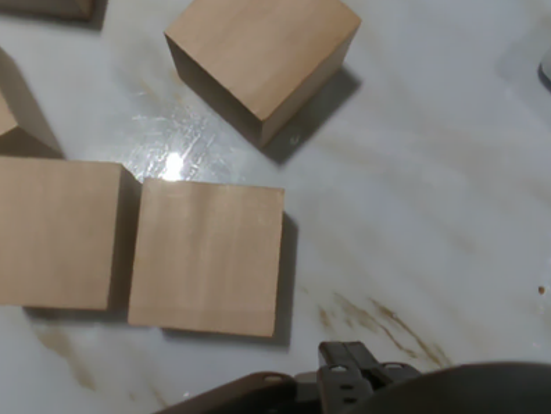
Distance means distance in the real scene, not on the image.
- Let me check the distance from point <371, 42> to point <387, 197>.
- Around 8.1 cm
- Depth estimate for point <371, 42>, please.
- Around 32.6 cm
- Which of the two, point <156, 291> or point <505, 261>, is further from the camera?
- Point <505, 261>
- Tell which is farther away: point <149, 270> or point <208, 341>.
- Point <208, 341>
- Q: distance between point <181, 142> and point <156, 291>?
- Around 9.4 cm
